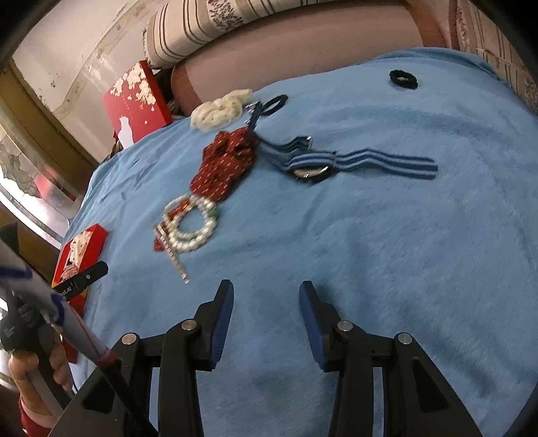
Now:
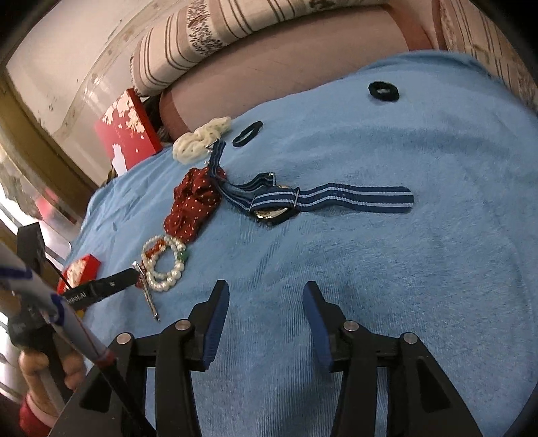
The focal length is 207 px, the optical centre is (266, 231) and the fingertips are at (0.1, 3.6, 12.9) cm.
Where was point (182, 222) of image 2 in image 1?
[213, 180]
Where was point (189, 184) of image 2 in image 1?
[222, 143]
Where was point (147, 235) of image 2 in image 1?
[167, 198]
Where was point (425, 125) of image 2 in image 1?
[443, 112]
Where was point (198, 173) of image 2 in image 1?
[231, 134]
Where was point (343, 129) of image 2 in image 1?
[369, 107]
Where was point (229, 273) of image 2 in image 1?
[272, 227]
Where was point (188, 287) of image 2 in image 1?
[223, 244]
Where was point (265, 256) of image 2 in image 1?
[309, 210]
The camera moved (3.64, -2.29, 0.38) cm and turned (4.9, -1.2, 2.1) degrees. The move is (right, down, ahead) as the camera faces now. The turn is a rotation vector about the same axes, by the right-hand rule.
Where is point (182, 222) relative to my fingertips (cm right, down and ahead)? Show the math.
Match in image 1: (213, 180)
Lens distortion: too large to triangulate
Depth by eye ~ 20.4 cm
Right of the camera ~ -8.8 cm
Down from the camera ~ -1.0 cm
From the fingertips = (right, down, depth) - fingertips = (-8.8, -1.0, 20.4) - (0.1, 3.6, 12.9) = (-8.9, -4.6, 7.5) cm
Is that point where the fingertips would close? no
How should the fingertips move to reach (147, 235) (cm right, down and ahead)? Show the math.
Match in image 1: (167, 198)
Lens distortion: too large to triangulate
Depth by eye ~ 25.2 cm
Right of the camera ~ -16.4 cm
Down from the camera ~ 0.5 cm
From the fingertips = (right, down, depth) - fingertips = (-16.4, 0.5, 25.2) - (0.1, 3.6, 12.9) = (-16.5, -3.1, 12.3) cm
Is that point where the fingertips would close? no
